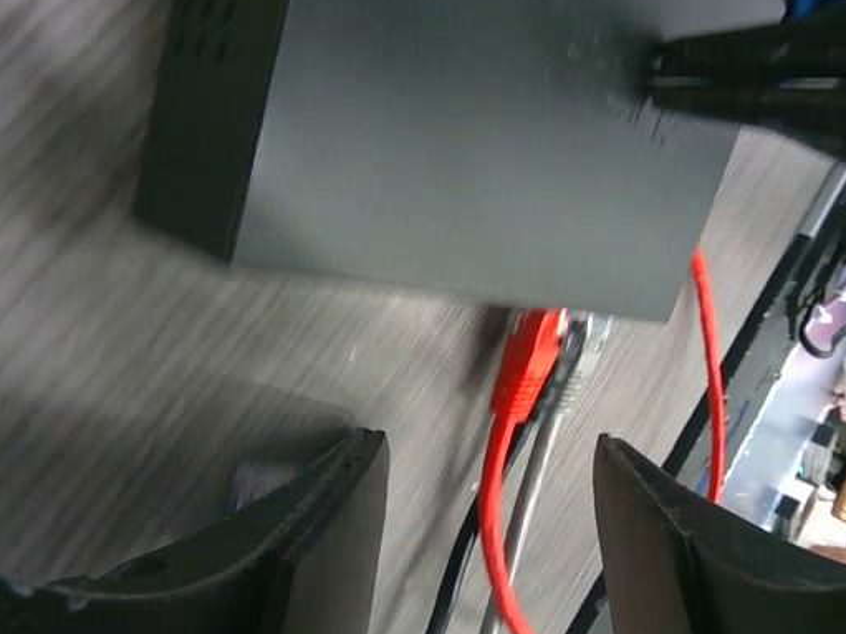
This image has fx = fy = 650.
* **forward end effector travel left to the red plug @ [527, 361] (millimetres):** 25
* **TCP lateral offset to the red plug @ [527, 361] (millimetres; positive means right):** 10
